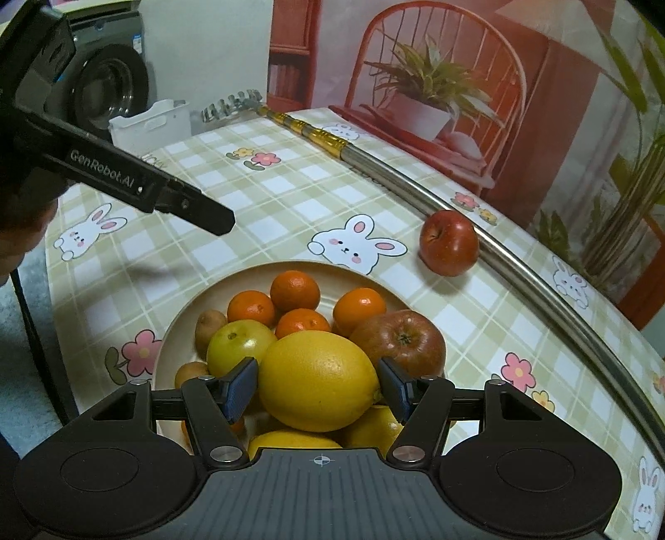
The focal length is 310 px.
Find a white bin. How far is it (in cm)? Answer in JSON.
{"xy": [165, 124], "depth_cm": 95.9}
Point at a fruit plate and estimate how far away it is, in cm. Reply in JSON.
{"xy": [336, 280], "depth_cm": 25.6}
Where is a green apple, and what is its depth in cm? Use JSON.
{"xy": [239, 340], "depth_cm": 17.3}
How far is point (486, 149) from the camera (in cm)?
54.1
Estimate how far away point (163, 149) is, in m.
0.422
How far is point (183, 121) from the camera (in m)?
1.013
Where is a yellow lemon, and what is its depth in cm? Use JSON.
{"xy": [317, 381], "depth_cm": 12.3}
